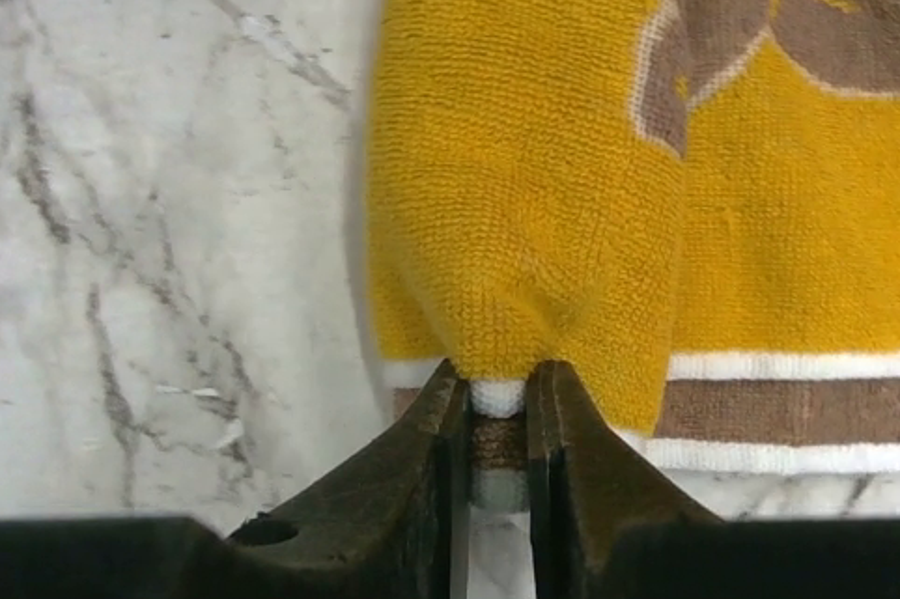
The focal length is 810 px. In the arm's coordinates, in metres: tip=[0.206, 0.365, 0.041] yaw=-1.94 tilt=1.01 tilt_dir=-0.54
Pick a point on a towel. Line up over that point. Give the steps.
Towel: at (792, 213)
Where the gripper would land: (476, 372)
Error right in the picture: about 0.066 m
Error up in the picture: about 0.034 m
Picture right, in the arm's axes = (cos(yaw), sin(yaw)) = (cos(-1.94), sin(-1.94)) = (-0.361, -0.933)
Picture up, in the arm's axes = (-sin(yaw), cos(yaw)) = (0.933, -0.361)
Move = error right * picture right + error up * picture up = 0.066 * (-0.361, -0.933) + 0.034 * (0.933, -0.361) = (0.008, -0.074) m
New position = tip + move = (0.206, 0.365) + (0.008, -0.074) = (0.214, 0.291) m
Distance to move = sqrt(0.008^2 + (-0.074)^2) = 0.074 m
Lined up before moving (within 0.02 m)? 0.074 >= 0.02, so no
